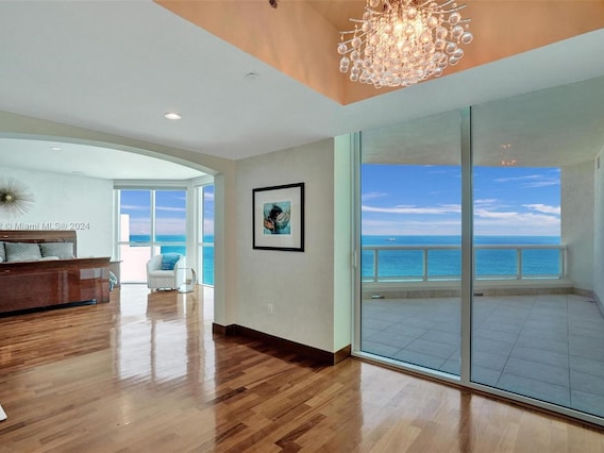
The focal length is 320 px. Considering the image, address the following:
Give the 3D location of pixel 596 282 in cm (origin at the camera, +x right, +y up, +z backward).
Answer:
(218, -42, -246)

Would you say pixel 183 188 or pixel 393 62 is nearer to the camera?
pixel 393 62

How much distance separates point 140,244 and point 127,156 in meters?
3.24

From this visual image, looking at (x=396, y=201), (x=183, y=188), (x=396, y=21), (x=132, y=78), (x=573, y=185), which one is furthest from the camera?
(x=183, y=188)

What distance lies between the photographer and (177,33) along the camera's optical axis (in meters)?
1.54

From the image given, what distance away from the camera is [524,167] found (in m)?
2.64

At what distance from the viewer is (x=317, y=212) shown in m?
3.47

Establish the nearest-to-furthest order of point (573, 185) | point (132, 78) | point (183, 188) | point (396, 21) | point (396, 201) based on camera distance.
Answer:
point (396, 21) < point (132, 78) < point (573, 185) < point (396, 201) < point (183, 188)

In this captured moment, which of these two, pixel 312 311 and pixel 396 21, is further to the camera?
pixel 312 311

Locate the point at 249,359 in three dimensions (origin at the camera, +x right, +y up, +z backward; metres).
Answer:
(-0.55, -1.39, -3.35)

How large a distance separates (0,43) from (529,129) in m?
3.50

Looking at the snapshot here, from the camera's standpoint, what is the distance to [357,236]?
3.52 metres

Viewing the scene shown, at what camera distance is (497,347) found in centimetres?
280

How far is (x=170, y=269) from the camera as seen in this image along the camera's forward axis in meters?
7.06

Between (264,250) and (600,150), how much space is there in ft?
10.3

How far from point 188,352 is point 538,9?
13.0 feet

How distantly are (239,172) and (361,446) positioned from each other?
3.29 m

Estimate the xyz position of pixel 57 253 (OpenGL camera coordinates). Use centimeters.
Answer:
(-479, -53, -621)

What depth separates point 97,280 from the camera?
5.83 metres

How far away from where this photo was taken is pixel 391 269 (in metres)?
3.47

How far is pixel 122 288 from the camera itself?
24.0ft

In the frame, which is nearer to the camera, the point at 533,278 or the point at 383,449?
the point at 383,449

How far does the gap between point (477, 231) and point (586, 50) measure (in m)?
1.44
